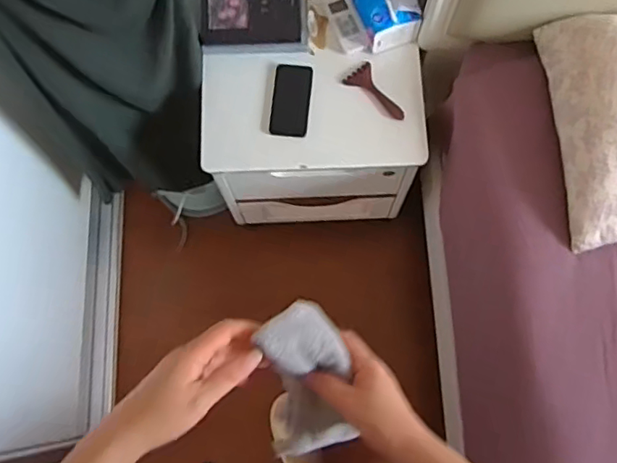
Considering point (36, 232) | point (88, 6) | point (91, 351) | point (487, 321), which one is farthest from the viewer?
point (91, 351)

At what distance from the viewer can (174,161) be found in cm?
147.6

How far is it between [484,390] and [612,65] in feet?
2.065

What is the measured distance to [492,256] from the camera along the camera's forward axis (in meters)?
1.005

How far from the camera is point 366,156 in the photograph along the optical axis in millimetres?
1077

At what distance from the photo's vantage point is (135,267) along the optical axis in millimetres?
1553

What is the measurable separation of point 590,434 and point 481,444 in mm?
236

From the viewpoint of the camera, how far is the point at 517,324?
96.0 cm

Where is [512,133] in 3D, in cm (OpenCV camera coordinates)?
(37.5, -17.9, 99.1)

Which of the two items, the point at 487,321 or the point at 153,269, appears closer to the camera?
the point at 487,321

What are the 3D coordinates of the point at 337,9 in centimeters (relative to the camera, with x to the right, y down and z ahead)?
(6.1, -46.3, 115.6)

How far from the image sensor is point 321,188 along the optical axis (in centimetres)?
127.9

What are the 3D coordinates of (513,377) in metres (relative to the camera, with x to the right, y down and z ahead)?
(0.379, 0.269, 0.973)

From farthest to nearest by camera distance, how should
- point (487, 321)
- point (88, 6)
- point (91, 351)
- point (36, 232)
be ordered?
point (91, 351)
point (36, 232)
point (487, 321)
point (88, 6)

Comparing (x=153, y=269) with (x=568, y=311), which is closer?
(x=568, y=311)

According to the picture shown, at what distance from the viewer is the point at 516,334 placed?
3.150ft

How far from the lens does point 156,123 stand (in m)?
1.427

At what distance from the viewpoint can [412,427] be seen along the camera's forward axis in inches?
17.47

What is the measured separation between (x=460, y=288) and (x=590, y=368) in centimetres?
28.9

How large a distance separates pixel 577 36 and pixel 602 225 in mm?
335

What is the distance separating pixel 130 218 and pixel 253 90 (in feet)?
2.038

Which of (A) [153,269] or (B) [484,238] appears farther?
(A) [153,269]

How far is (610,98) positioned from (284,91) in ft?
1.937
